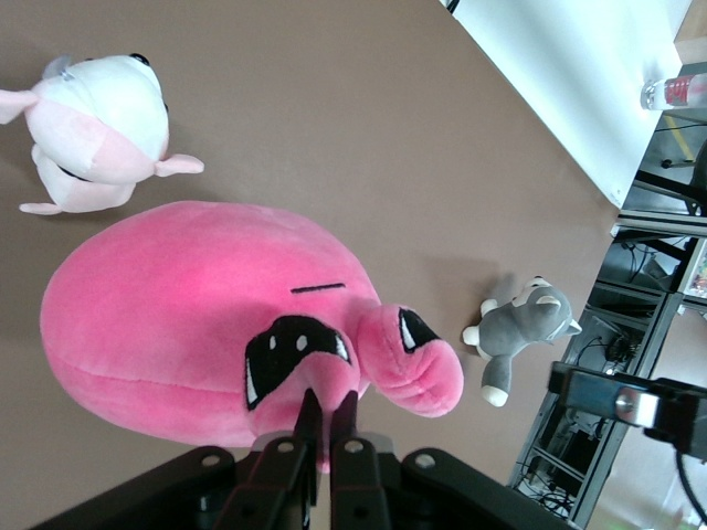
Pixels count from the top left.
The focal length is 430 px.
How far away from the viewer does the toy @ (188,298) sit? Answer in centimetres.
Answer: 18.5
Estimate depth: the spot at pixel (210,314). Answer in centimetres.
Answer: 18.4
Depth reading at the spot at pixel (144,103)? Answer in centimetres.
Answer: 35.0
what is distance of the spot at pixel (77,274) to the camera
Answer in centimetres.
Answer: 19.2
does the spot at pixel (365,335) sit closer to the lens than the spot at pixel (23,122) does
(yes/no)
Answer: Yes
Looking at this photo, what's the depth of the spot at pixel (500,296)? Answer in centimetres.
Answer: 93.6
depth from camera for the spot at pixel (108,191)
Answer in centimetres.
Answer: 41.9
